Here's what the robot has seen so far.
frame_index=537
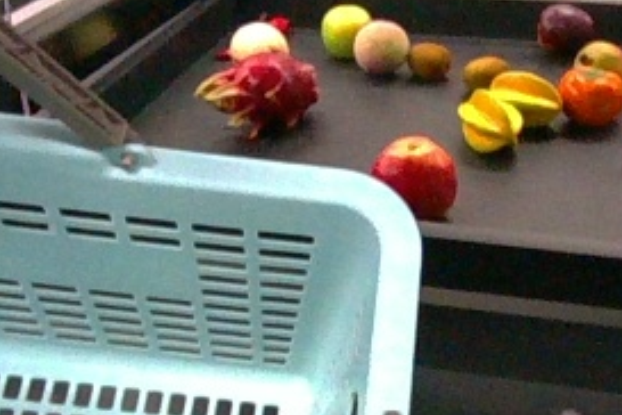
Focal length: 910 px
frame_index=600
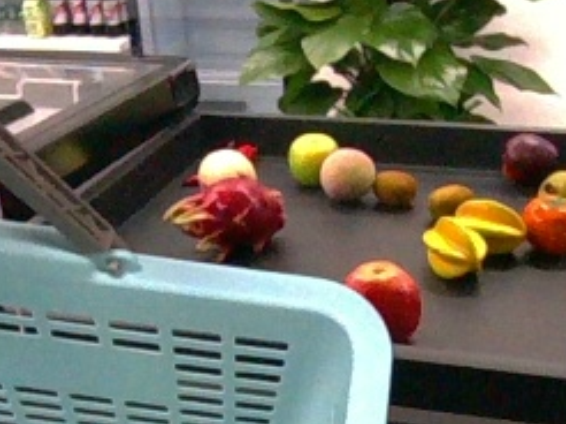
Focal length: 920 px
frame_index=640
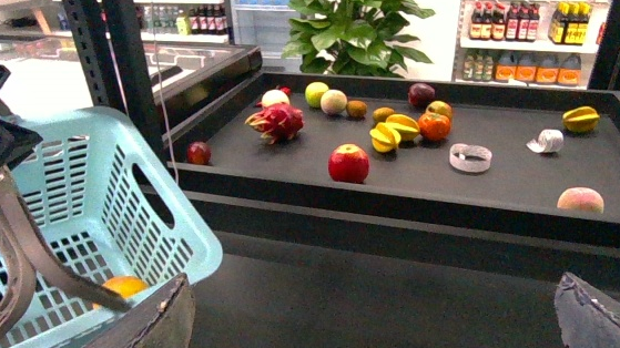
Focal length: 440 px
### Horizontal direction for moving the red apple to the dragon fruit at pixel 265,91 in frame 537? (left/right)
Left.

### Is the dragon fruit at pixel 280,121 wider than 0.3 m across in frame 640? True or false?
False.

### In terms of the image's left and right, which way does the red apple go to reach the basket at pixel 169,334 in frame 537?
Left.

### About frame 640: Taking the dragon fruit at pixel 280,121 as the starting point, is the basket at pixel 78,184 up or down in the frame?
Down.

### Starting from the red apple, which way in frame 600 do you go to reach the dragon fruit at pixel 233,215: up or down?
Up.

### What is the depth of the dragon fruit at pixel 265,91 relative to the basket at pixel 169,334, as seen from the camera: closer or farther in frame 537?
Farther.

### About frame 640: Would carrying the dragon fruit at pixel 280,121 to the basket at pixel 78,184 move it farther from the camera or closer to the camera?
Closer.

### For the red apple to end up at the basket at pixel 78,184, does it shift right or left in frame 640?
Left.

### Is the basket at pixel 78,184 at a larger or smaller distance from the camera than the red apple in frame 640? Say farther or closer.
Closer.

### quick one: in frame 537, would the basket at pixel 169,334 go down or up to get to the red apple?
Up.

